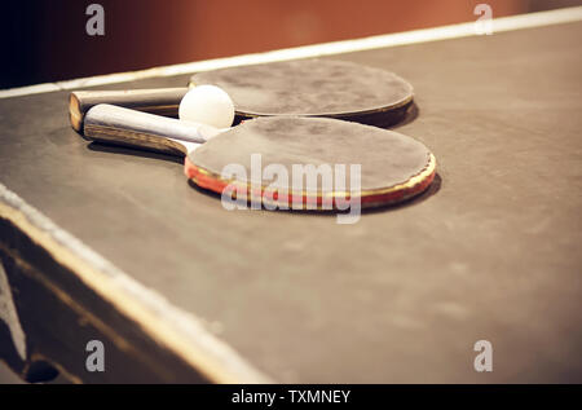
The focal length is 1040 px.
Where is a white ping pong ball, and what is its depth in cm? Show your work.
Location: (207, 106)
Endpoints: (180, 102), (233, 111)
Apparent span = √((233 - 180)² + (111 - 102)²) = 54 px
Physical span ≈ 4.1 cm
Depth = focal length × physical span / apparent span = 1040 × 4.1 / 54 = 79.0 cm
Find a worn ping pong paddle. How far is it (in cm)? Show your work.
Location: (278, 149)
Endpoints: (84, 131), (433, 175)
Apparent span = √((433 - 84)² + (175 - 131)²) = 352 px
Physical span ≈ 24.2 cm
Depth = focal length × physical span / apparent span = 1040 × 24.2 / 352 = 71.5 cm
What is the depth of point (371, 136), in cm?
75.0
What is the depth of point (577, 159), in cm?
78.8
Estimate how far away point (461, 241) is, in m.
0.642
